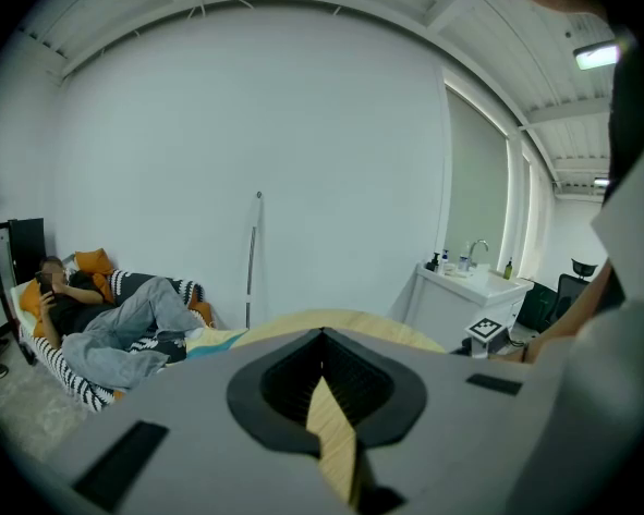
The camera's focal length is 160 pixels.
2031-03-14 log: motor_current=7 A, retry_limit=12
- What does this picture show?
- It shows a wide-angle view over a gray gripper in a white room, with a person lying back on a couch on the left and a sink on the right.
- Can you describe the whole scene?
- A gray gripper with a dark opening fills the foreground, with a light wooden surface just beyond it. On the left, a person in a dark top and loose gray pants reclines on a couch with orange cushions and a black-and-white patterned cover, holding a phone. On the right are a white sink with bottles, a window and part of another person's arm.
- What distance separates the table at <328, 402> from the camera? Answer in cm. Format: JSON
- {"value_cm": 25.2}
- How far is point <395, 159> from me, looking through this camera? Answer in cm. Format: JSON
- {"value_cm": 82.5}
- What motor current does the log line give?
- 7 A
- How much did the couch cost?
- The photo can't show that.
